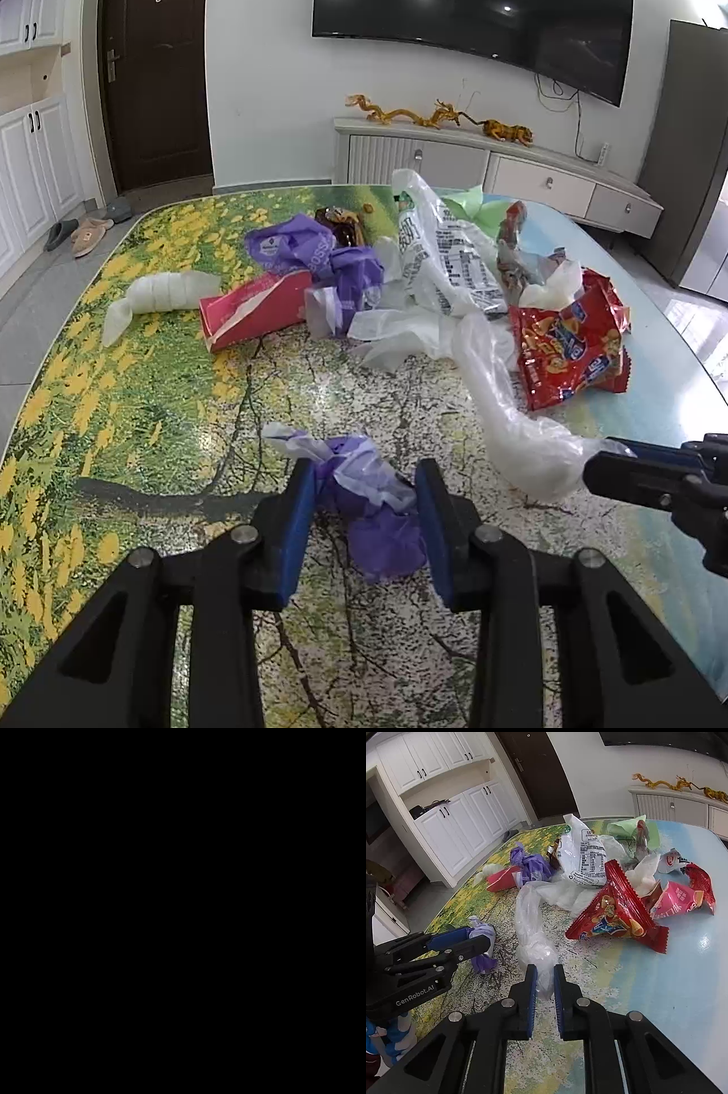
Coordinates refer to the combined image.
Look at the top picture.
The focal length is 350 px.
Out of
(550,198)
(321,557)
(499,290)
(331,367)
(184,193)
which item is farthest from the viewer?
(184,193)

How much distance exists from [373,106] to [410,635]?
1612 mm

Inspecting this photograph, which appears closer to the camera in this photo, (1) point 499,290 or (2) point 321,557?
(2) point 321,557

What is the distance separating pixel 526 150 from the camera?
124.5 centimetres

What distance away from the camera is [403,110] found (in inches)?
48.34

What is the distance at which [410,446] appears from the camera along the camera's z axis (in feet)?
0.546

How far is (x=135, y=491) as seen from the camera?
13.8 centimetres

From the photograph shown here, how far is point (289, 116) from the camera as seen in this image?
1.287 metres

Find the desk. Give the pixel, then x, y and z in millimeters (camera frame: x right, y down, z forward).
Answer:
[144, 345], at (-150, -13, 206)

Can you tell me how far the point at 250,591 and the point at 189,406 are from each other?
0.137 meters

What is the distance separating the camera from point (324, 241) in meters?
0.194

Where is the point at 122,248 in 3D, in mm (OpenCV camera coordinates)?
(-265, -128, 305)

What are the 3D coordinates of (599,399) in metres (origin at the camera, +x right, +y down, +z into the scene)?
(0.153, 0.022, 0.191)

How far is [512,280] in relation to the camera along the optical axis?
263 mm

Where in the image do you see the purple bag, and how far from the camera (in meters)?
(372,506), 0.122 meters

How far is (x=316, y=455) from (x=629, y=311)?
32.5cm

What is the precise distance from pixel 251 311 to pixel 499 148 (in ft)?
4.903

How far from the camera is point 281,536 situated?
0.254 feet

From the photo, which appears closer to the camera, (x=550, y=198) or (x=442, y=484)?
(x=442, y=484)
